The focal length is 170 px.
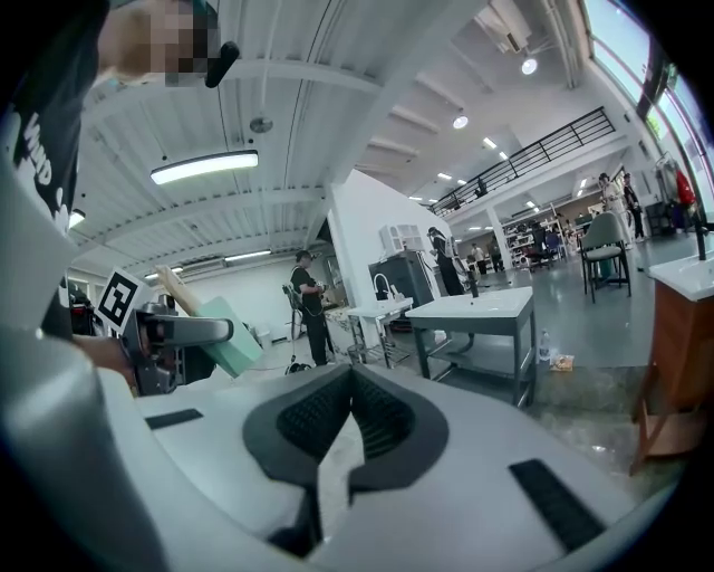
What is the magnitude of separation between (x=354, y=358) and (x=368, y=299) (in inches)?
31.36

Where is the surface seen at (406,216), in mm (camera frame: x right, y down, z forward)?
(1331, -1770, 4177)

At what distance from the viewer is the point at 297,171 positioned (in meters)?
2.161

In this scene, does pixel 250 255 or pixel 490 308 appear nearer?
pixel 490 308

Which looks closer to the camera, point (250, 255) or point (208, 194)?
point (208, 194)

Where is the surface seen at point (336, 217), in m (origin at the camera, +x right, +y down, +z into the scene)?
(-0.289, -0.971, 2.378)

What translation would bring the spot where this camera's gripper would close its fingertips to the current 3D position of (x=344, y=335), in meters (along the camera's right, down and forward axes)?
(-0.159, 0.677, 2.190)

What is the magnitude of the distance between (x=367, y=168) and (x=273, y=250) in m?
5.443

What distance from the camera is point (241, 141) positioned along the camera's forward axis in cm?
131.2

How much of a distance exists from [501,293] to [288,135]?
8.121 ft

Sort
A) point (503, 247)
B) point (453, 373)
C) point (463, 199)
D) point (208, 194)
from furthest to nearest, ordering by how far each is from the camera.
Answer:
point (463, 199) > point (503, 247) > point (208, 194) > point (453, 373)

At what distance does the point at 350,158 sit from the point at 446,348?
7.605 ft

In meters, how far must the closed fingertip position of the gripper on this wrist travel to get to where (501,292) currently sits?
1.147

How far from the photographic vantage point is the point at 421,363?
111.1 cm

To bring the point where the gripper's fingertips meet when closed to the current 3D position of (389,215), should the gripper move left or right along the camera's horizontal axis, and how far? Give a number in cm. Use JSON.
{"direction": "right", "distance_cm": 83.9}

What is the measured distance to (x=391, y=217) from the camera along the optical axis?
3.948 metres

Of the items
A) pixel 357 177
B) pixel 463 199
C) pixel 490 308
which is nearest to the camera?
pixel 490 308

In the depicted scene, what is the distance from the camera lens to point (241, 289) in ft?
14.689

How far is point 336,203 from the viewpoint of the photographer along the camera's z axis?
7.544 feet

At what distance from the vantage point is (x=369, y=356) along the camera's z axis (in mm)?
2165

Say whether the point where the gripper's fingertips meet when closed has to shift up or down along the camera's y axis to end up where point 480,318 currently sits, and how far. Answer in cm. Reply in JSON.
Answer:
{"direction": "down", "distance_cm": 11.0}

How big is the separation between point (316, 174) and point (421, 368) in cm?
285.2

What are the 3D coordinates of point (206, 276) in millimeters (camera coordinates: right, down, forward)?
(-4426, -206, 4064)

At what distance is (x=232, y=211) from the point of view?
2.536 m

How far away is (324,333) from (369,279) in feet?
3.261

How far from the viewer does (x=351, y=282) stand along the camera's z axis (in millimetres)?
2361

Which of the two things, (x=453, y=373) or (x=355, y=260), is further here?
(x=355, y=260)
